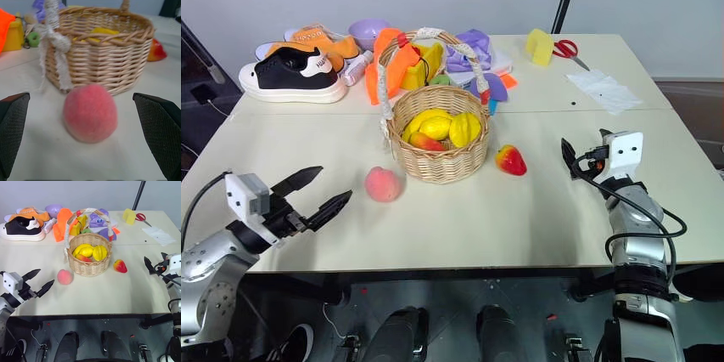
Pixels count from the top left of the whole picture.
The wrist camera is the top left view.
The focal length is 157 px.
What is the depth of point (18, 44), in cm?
42.6
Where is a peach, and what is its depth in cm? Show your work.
Pixel: (90, 112)
Edges: (83, 86), (95, 143)
Apparent size = √((95 - 83)² + (143 - 86)²) = 58 px
Real size ≈ 6.5 cm
Depth = focal length × real size / apparent size = 157 × 6.5 / 58 = 17.6 cm
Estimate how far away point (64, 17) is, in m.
0.338
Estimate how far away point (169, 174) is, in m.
0.068
